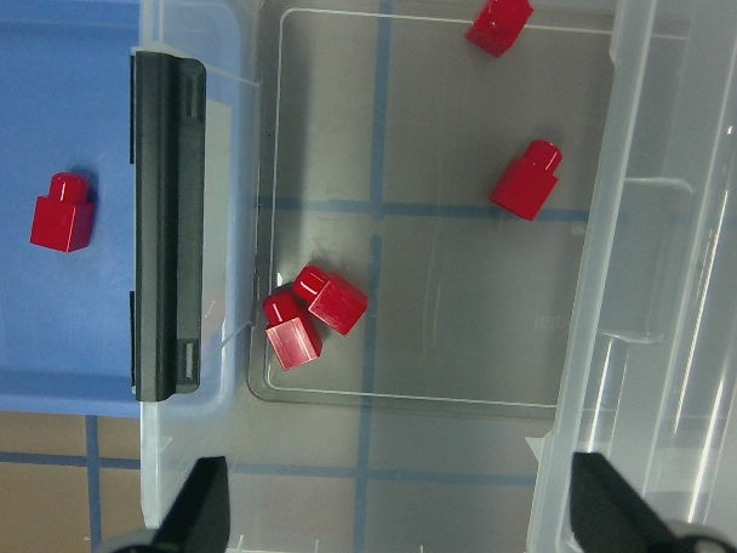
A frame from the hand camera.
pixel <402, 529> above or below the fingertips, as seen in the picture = Below.
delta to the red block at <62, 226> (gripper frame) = Left by 235 mm; up by 56 mm; forward by 273 mm.
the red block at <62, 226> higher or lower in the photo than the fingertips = Higher.
